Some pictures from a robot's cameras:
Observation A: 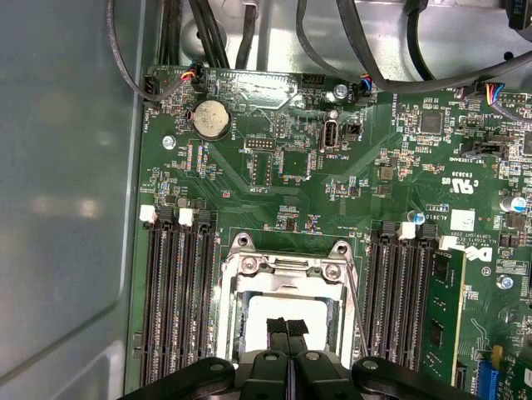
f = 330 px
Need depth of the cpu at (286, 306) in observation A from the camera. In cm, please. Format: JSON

{"estimate_cm": 17.8}

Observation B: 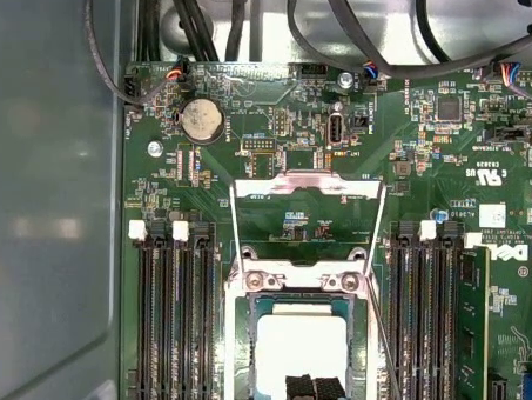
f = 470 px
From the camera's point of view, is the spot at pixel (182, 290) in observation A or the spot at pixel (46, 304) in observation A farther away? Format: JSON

{"estimate": "spot at pixel (182, 290) in observation A"}

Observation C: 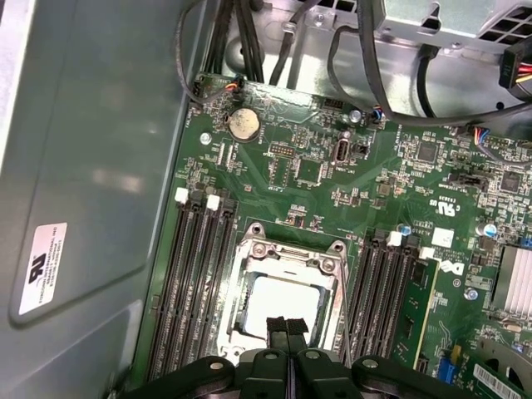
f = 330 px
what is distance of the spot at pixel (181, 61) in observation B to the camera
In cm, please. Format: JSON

{"estimate_cm": 21.9}

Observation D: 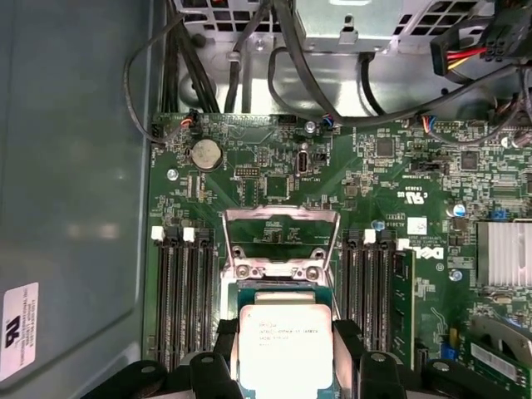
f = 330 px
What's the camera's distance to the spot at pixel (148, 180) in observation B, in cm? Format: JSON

{"estimate_cm": 23.6}

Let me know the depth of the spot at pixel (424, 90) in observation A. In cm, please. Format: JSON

{"estimate_cm": 17.5}

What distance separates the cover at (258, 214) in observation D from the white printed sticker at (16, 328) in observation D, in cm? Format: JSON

{"estimate_cm": 14.2}

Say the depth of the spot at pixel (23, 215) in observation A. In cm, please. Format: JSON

{"estimate_cm": 10.7}

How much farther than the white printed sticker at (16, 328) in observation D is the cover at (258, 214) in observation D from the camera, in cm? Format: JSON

{"estimate_cm": 10.9}

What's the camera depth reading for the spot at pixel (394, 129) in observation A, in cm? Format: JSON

{"estimate_cm": 18.4}

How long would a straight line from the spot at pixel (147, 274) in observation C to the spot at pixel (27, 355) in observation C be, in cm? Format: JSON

{"estimate_cm": 10.3}

